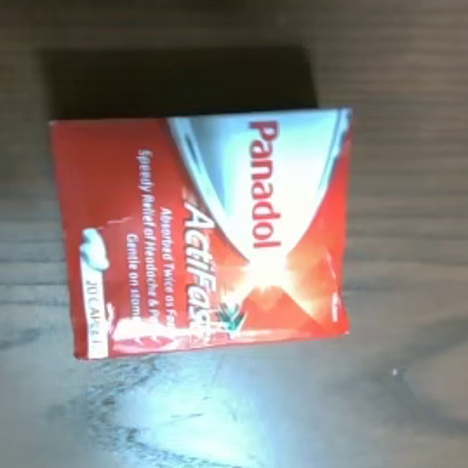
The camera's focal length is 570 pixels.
sensor-to-red box distance ... 16 cm
the red box - width ... 8 cm
